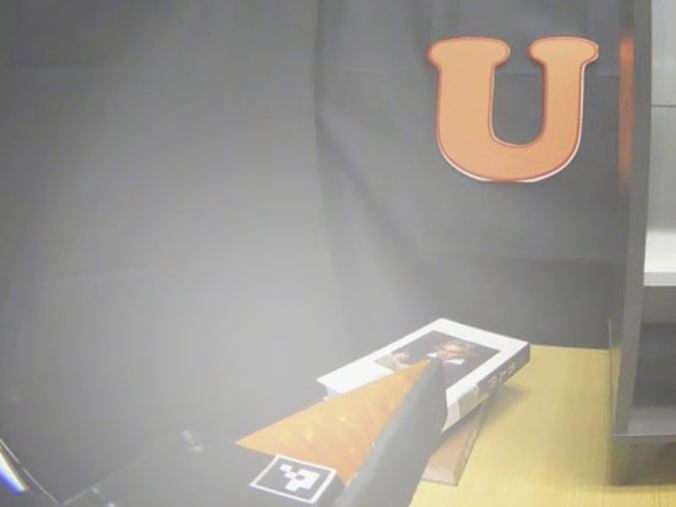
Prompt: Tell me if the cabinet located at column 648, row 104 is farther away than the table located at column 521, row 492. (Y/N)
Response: N

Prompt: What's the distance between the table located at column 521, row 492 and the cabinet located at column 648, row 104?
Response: Roughly 48.6 cm

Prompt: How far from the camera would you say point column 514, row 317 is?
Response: Roughly 80.7 cm

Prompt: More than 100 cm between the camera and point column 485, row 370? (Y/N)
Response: N

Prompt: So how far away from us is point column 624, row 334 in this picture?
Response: Roughly 32.9 cm

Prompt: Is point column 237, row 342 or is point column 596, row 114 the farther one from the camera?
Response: Point column 237, row 342

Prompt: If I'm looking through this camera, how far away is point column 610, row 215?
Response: Roughly 65.9 cm

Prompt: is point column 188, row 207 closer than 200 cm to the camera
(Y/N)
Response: Y

